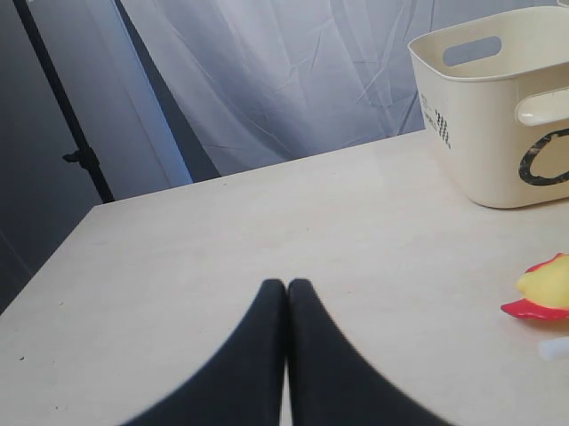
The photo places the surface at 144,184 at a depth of 1.149 meters.
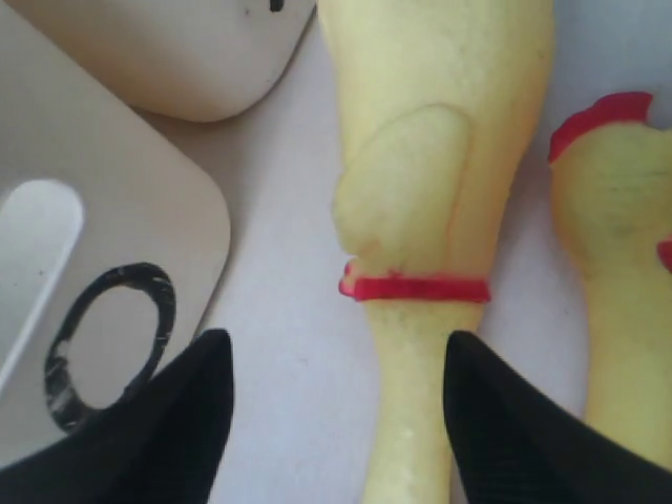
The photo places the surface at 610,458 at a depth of 0.070 meters.
